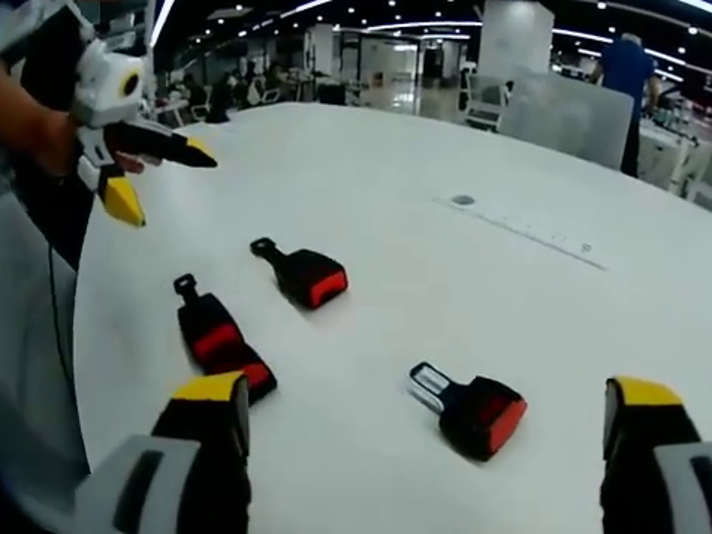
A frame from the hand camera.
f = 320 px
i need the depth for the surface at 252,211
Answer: 486 millimeters
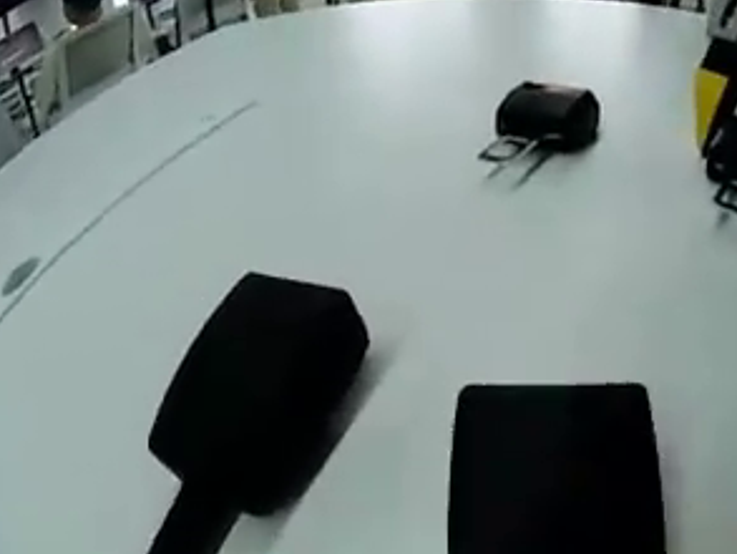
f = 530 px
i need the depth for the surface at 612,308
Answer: 172 millimeters
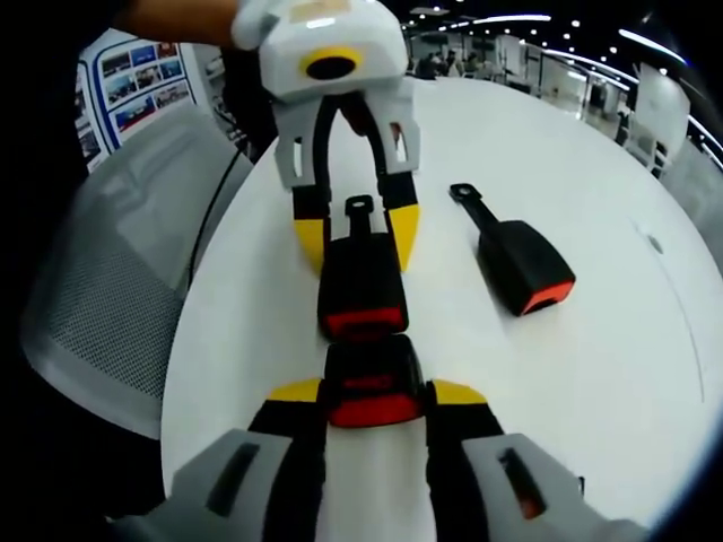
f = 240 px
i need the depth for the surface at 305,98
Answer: 113 millimeters
